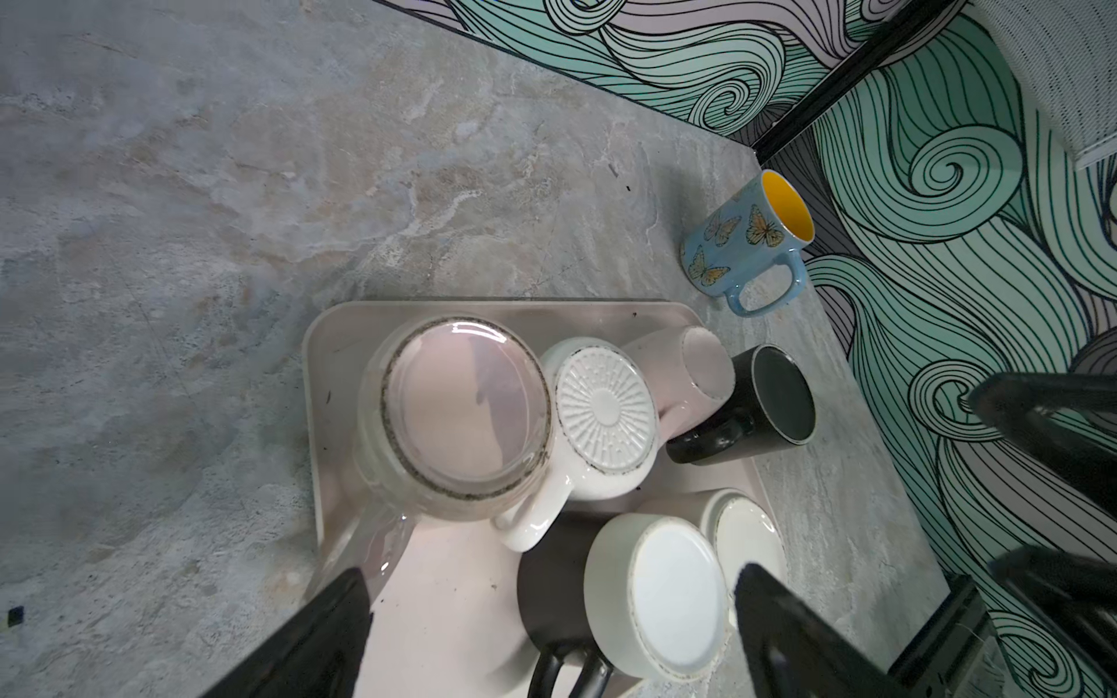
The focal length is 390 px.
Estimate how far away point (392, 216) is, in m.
0.31
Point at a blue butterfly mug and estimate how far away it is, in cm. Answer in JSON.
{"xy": [754, 236], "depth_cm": 40.4}
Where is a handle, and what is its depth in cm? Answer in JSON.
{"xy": [525, 522], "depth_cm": 20.0}
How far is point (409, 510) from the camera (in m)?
0.14
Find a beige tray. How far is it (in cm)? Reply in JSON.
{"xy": [448, 638], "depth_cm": 22.8}
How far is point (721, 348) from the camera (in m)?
0.28
